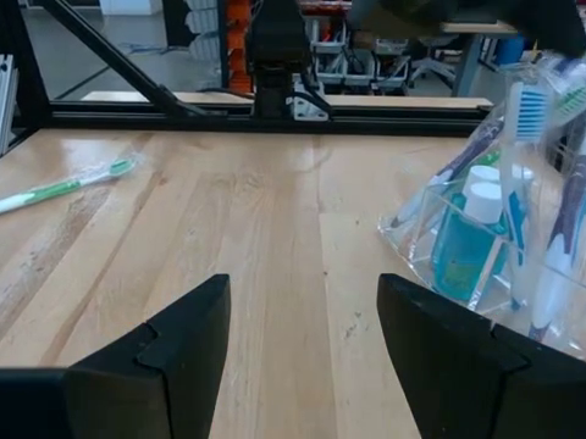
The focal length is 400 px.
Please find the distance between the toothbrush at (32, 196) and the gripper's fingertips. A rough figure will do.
418 millimetres.
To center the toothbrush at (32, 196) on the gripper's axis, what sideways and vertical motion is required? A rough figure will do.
Left 266 millimetres and down 71 millimetres.
